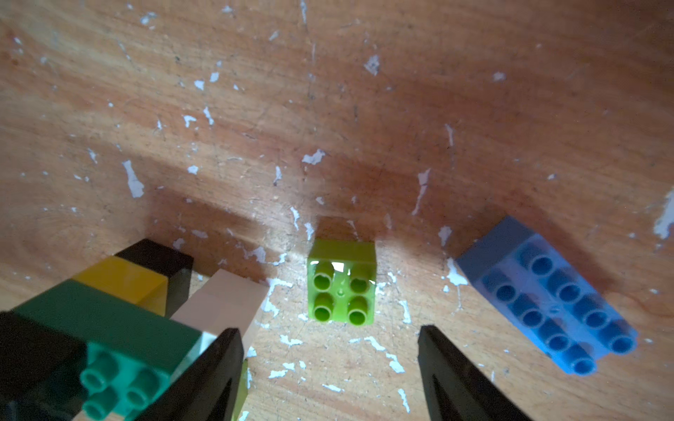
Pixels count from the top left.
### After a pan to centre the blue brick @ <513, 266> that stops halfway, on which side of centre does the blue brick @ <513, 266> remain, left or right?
right

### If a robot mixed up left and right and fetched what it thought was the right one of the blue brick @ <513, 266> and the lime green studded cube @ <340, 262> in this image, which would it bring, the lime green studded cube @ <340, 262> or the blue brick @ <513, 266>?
the lime green studded cube

